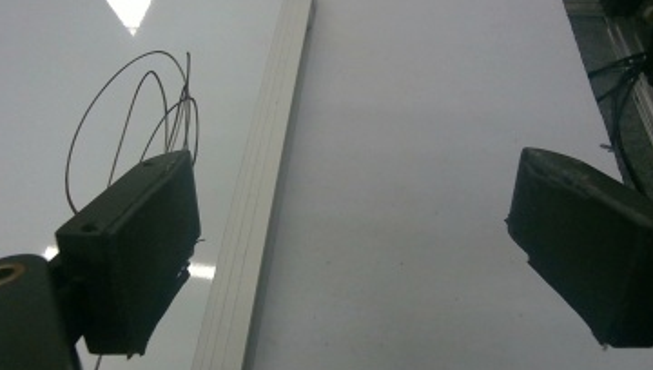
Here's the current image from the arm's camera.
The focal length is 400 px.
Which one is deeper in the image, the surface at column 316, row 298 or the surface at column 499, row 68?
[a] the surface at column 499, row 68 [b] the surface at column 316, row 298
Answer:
[a] the surface at column 499, row 68
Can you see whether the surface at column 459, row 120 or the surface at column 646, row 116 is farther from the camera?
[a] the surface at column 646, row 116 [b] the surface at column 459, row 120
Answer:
[a] the surface at column 646, row 116
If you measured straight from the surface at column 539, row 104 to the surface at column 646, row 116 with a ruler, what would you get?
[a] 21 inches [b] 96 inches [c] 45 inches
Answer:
[c] 45 inches
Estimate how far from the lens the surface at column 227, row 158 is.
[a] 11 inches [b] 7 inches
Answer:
[b] 7 inches
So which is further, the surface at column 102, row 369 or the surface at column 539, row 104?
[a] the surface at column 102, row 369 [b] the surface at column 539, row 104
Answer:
[b] the surface at column 539, row 104
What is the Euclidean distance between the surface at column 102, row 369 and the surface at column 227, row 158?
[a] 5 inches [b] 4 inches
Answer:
[b] 4 inches
